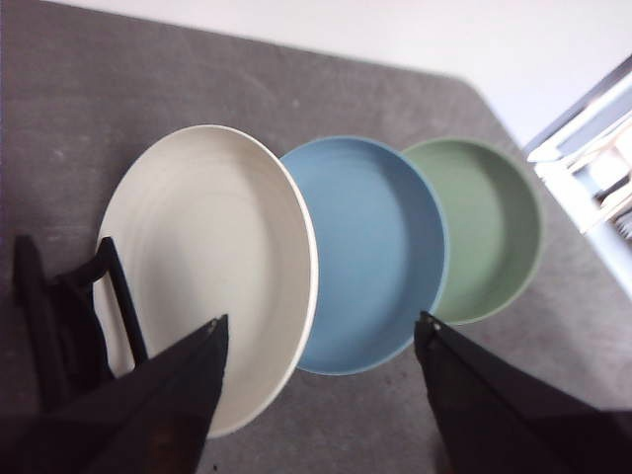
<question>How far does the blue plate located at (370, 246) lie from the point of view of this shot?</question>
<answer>I'd estimate 38.4 centimeters.</answer>
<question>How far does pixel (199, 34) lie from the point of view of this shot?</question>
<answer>I'd estimate 62.8 centimeters.</answer>
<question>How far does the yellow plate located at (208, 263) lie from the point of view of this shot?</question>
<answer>I'd estimate 32.0 centimeters.</answer>
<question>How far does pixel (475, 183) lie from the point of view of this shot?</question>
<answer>I'd estimate 48.1 centimeters.</answer>
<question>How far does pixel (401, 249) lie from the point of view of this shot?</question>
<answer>I'd estimate 36.8 centimeters.</answer>
